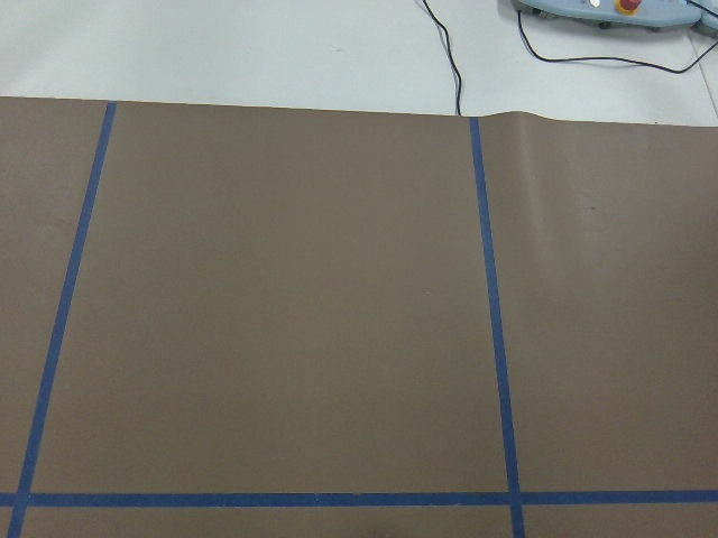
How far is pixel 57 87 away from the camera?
687mm

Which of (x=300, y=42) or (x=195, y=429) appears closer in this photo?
(x=195, y=429)

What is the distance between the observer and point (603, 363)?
0.490m

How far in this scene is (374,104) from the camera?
719mm

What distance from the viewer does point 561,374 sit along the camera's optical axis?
48.2 cm

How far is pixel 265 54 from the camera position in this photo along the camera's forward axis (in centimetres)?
73.9

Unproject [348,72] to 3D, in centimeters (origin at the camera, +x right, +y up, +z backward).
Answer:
(-1.6, 28.3, -73.8)

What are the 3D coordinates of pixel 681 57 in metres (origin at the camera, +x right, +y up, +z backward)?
(0.497, 0.331, -0.800)

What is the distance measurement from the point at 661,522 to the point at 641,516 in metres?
0.018

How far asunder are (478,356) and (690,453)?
0.670ft

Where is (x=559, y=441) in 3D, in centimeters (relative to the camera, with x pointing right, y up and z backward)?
(17.6, -14.9, -45.9)

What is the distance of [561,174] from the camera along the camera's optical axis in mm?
570

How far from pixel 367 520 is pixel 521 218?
32.9 cm

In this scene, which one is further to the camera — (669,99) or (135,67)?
(669,99)

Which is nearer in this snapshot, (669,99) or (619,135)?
(619,135)

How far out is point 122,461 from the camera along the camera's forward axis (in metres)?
0.427

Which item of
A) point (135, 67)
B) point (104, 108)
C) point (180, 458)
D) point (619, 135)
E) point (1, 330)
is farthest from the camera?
point (135, 67)

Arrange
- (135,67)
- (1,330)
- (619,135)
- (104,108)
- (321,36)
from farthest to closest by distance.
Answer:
1. (321,36)
2. (135,67)
3. (619,135)
4. (104,108)
5. (1,330)

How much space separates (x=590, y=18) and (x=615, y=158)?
1.096ft

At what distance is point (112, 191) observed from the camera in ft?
1.716

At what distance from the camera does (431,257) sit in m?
0.520

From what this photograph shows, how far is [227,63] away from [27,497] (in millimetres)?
572

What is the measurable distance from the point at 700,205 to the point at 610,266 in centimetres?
13.9
